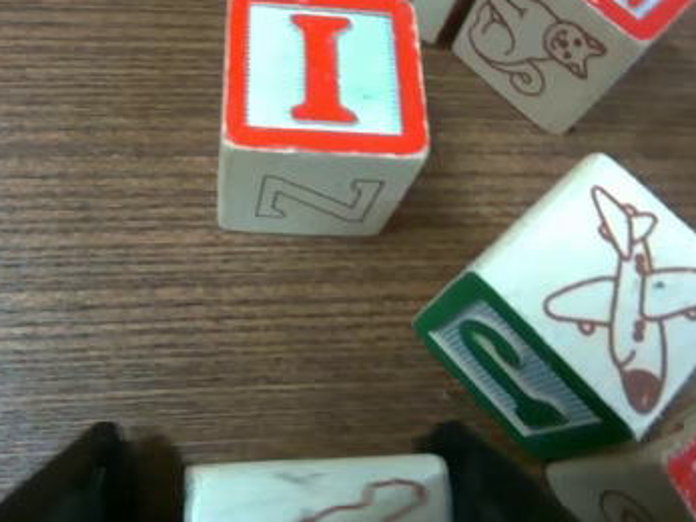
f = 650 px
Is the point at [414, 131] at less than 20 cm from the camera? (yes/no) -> Yes
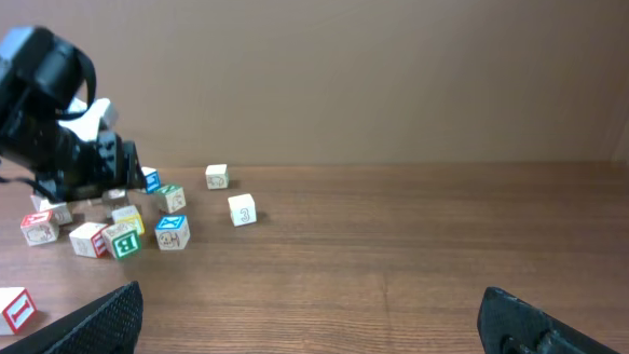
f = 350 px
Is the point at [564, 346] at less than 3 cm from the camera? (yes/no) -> No
